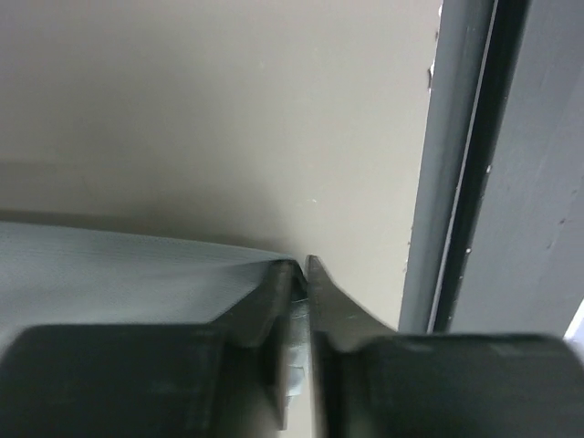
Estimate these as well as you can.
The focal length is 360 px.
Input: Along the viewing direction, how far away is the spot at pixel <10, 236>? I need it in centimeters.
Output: 13.2 cm
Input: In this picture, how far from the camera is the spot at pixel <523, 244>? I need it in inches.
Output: 8.6 in
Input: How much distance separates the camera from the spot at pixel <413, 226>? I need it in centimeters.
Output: 19.3 cm
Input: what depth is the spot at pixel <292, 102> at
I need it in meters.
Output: 0.139 m
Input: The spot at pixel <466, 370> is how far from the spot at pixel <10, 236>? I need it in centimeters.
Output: 15.9 cm
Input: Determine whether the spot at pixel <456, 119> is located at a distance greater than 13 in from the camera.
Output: No
